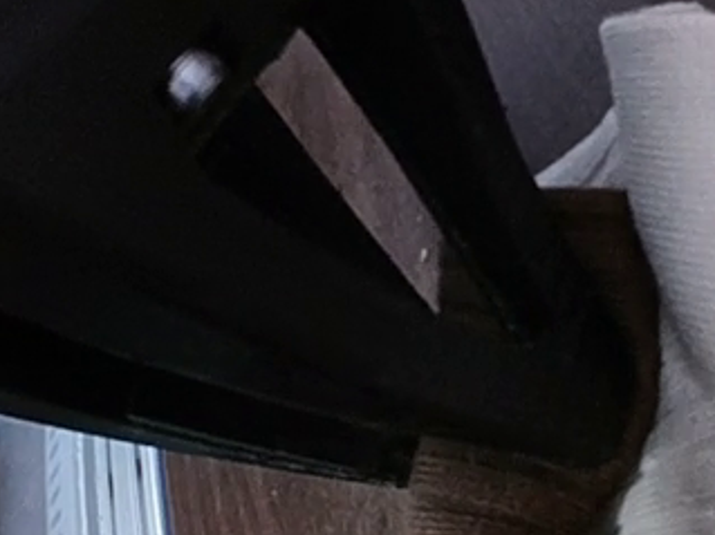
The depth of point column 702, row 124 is 8.1 cm.
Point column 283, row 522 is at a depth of 15.5 cm.
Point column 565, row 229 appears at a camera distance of 9.5 cm.
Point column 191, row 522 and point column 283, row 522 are 5.0 cm apart.
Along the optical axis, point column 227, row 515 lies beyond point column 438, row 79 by 9.7 cm.
